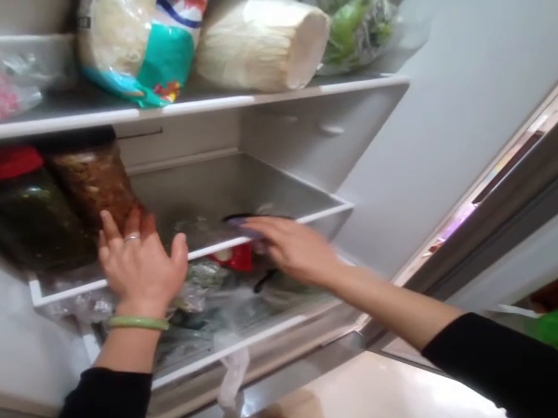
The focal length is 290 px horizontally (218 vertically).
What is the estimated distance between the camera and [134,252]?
0.305 meters

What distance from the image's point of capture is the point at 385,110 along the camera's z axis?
437 mm

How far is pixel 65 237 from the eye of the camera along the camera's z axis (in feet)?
0.923

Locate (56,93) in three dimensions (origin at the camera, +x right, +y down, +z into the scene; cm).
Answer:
(-21.2, -14.5, 28.0)

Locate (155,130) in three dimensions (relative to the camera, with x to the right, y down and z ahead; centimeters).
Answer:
(-23.9, -19.6, 57.6)

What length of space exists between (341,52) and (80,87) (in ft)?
0.872

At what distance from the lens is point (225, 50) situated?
0.841 ft

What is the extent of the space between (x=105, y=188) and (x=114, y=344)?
0.788ft

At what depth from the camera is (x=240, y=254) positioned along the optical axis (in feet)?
1.751

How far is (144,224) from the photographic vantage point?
34.7cm

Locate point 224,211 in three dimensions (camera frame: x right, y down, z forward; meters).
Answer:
(-0.131, 0.008, 0.684)

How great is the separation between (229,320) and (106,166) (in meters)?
0.392

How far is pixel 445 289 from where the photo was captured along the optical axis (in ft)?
1.488

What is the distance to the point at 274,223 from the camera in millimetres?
416

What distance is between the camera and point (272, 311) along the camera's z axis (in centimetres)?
51.8

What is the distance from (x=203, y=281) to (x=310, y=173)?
32.6 cm

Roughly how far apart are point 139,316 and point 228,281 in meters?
0.284
